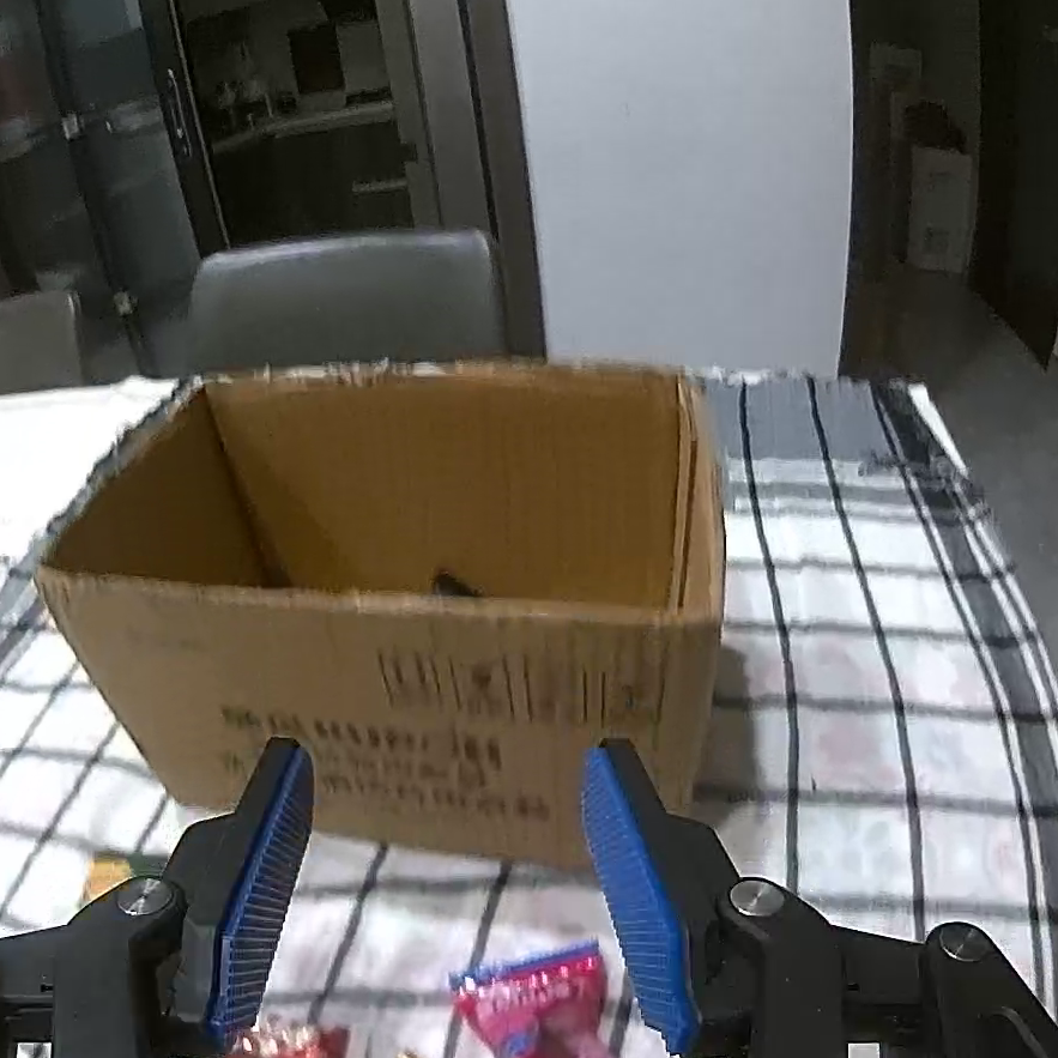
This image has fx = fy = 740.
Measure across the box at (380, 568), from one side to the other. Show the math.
True span ≈ 20.1 cm
Edge pixels: (368, 837), (390, 368)
Span in the image = √((390 - 368)² + (837 - 368)²) = 470 px
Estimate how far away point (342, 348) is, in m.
0.725
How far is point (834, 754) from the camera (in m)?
0.301
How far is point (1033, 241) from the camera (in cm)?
192.7
